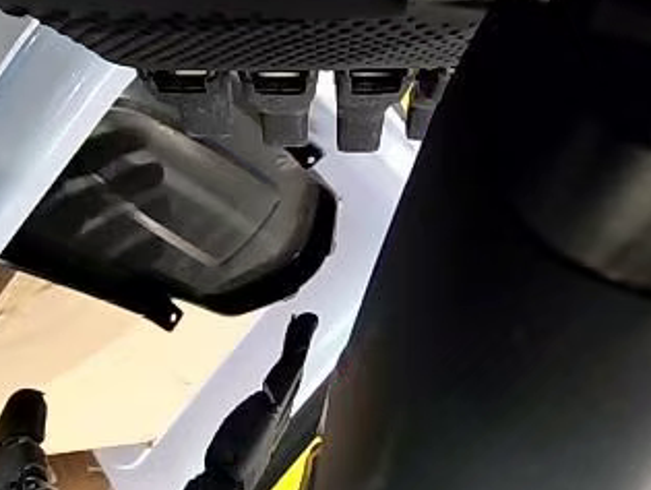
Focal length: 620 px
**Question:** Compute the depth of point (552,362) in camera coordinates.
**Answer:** The depth is 5.7cm.

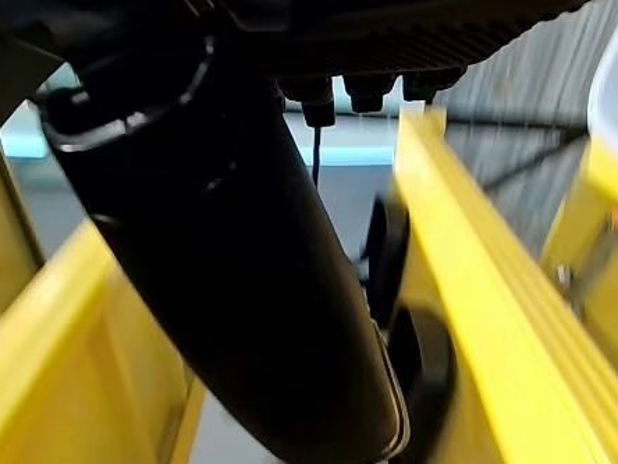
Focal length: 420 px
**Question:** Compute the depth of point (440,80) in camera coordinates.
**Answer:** The depth is 9.9cm.

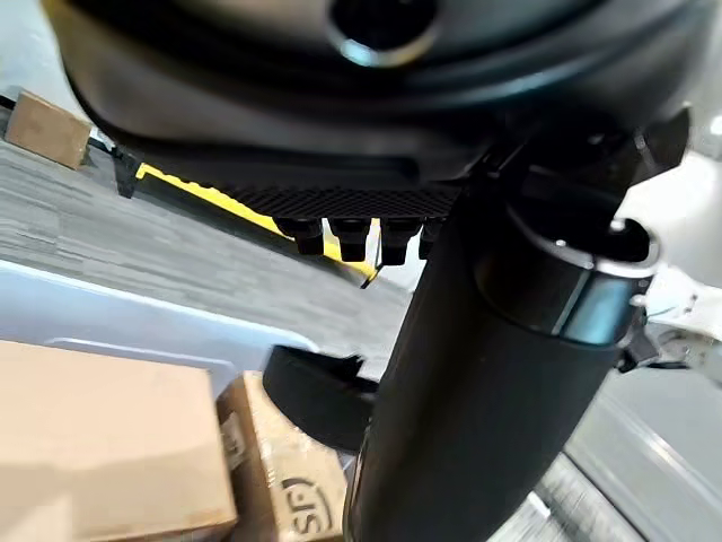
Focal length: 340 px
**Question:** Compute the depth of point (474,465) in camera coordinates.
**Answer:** The depth is 7.0cm.

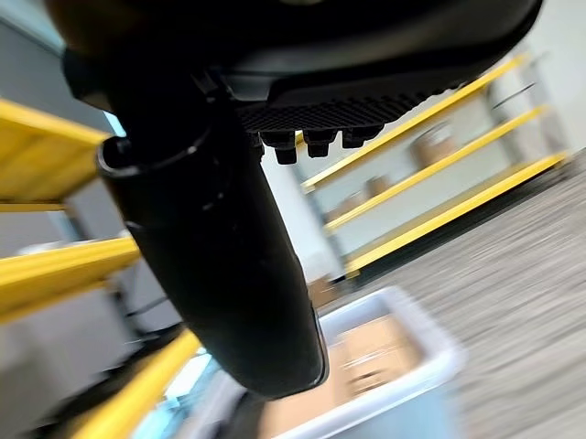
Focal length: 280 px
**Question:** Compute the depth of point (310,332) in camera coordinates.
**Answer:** The depth is 8.8cm.

